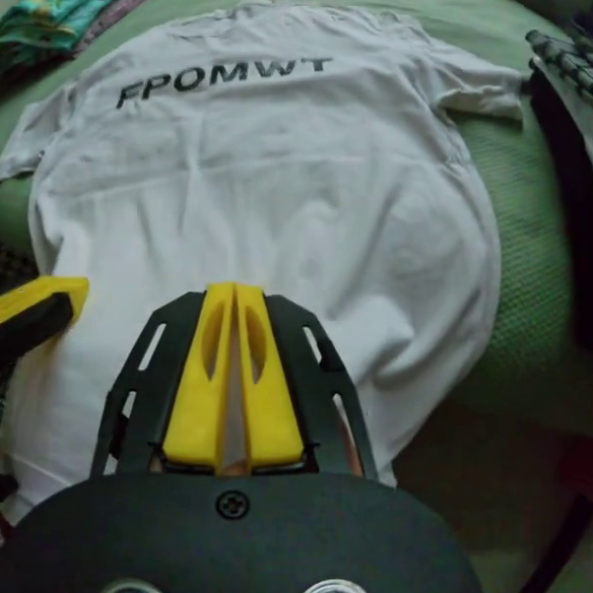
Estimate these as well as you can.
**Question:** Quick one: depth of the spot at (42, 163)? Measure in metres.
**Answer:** Approximately 0.240 m.

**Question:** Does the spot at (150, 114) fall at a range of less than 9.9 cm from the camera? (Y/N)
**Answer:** N

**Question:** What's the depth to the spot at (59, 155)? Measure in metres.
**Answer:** 0.240 m or so.

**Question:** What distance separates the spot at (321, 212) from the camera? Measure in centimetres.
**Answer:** The camera is 20.5 cm from the spot at (321, 212).

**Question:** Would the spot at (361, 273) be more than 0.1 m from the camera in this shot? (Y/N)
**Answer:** Y

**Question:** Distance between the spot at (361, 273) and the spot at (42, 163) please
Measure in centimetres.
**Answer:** It comes to 41.5 cm.

